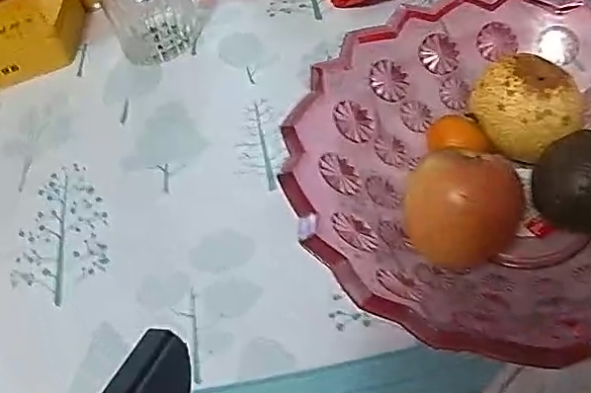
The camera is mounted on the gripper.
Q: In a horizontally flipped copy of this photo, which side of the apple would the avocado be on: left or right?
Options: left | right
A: left
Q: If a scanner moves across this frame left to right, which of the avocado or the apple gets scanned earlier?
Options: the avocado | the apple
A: the apple
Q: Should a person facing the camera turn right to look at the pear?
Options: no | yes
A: no
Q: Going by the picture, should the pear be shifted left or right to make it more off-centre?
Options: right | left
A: right
